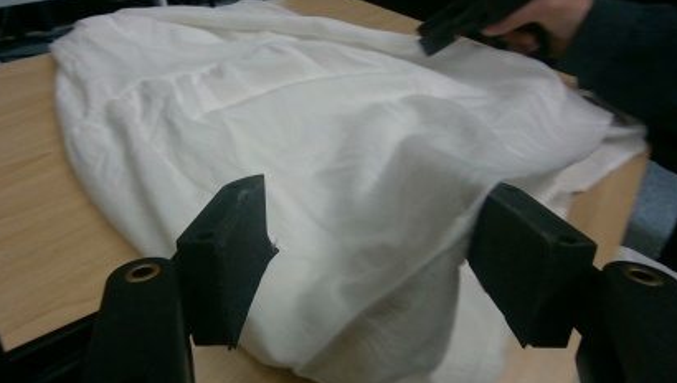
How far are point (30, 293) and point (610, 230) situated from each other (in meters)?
0.408

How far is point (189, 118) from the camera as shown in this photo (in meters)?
0.282

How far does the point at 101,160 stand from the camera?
0.263 meters

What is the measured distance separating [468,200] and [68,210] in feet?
0.930

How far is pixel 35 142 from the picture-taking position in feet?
1.010

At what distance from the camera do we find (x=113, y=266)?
230 millimetres

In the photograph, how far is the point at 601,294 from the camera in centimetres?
6.6

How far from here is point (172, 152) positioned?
25.7cm

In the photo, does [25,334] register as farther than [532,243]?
Yes

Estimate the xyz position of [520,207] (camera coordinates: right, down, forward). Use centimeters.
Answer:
(4.2, 0.4, 8.2)

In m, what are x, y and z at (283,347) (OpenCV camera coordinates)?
(-0.027, 0.078, 0.177)

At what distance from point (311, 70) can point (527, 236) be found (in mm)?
321

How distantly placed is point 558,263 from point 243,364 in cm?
18.1

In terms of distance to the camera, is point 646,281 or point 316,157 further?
point 316,157

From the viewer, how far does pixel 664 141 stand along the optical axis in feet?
1.247

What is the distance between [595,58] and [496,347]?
347 millimetres

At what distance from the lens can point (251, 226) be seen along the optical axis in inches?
3.52

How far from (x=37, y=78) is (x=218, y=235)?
45.9 centimetres

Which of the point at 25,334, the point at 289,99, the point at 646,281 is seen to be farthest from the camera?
the point at 289,99

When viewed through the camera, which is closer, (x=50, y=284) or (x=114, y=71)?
(x=50, y=284)

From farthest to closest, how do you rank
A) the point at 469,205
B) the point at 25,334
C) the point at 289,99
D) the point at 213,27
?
the point at 213,27
the point at 289,99
the point at 25,334
the point at 469,205

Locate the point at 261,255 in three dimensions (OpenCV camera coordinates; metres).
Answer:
(-0.021, 0.017, 0.098)

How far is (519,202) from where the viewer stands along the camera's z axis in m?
0.084
